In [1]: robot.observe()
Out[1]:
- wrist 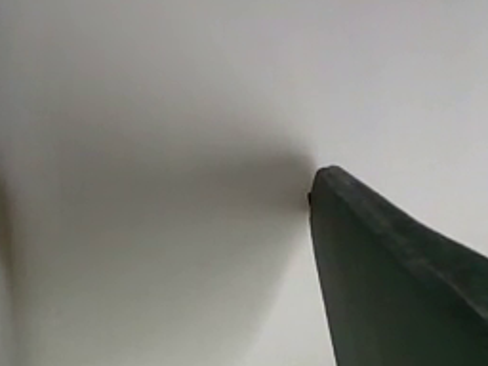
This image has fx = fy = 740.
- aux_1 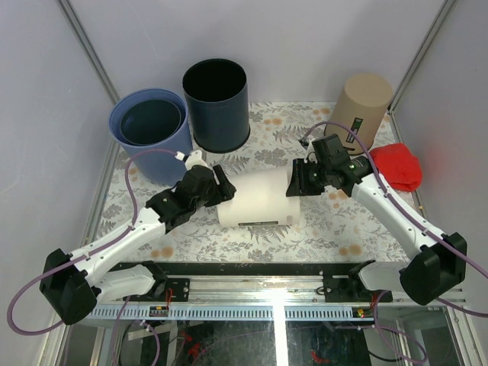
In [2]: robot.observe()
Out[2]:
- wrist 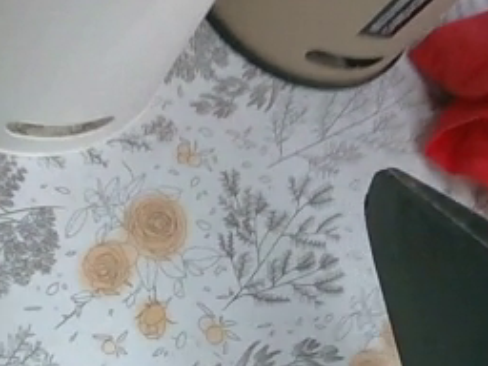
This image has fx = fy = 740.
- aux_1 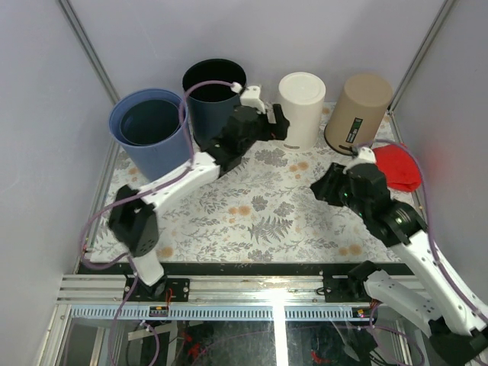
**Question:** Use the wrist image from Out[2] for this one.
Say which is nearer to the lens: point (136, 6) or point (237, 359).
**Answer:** Point (136, 6).

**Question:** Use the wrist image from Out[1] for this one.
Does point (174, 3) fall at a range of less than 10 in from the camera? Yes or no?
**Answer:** Yes.

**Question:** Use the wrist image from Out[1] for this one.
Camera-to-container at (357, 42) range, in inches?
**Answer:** It's roughly 6.1 in from the lens.

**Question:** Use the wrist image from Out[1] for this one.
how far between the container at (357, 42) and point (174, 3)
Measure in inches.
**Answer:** About 1.6 in apart.

